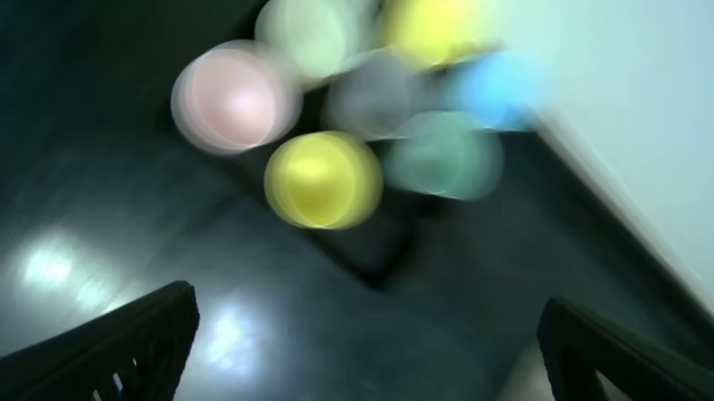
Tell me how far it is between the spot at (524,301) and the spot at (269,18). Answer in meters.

about 0.492 meters

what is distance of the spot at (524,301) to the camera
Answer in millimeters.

about 522 millimeters

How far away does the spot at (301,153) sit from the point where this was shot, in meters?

about 0.330 meters

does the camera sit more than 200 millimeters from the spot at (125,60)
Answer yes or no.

yes

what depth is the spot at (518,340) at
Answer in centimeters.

about 51.1 centimeters

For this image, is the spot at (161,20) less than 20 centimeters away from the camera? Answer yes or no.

no

